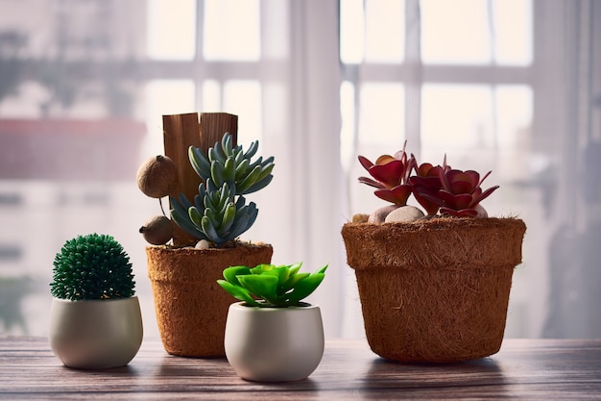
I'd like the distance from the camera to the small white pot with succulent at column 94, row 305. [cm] Roughly 84.4 cm.
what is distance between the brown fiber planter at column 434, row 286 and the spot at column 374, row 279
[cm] Roughly 5.3 cm.
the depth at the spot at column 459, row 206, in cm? Roughly 87.9 cm.
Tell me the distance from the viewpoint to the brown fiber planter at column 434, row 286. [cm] Roughly 86.7 cm.
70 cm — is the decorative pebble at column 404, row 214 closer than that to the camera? No.
